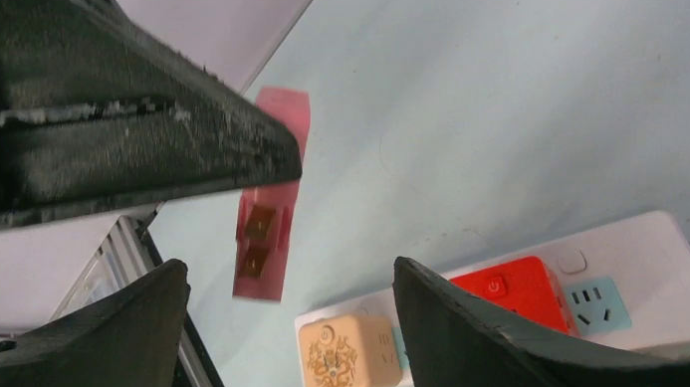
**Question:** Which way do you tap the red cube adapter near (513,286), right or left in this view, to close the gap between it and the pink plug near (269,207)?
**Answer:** left

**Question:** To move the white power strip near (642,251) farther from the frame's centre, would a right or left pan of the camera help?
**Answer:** left

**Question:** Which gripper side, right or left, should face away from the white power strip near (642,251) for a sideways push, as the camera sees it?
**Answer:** left

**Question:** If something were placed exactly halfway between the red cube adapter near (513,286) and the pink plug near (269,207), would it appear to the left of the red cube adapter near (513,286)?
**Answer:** yes

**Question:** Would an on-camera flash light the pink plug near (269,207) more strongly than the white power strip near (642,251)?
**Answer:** yes

